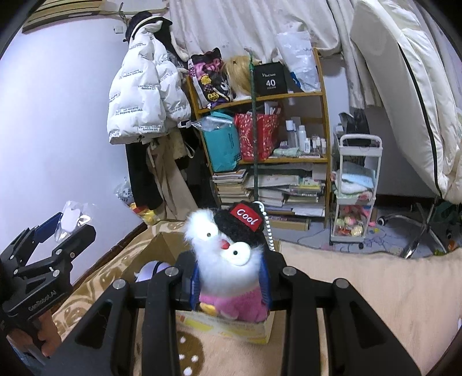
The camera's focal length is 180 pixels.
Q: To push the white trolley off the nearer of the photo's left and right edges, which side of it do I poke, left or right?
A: left
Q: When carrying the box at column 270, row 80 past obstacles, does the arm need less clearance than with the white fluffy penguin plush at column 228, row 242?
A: no
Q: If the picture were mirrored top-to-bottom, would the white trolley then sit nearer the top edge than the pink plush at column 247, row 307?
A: no
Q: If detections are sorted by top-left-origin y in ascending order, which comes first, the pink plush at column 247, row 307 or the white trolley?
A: the white trolley
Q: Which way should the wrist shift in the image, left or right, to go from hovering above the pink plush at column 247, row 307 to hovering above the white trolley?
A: right
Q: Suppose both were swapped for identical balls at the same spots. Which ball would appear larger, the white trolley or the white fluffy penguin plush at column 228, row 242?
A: the white fluffy penguin plush
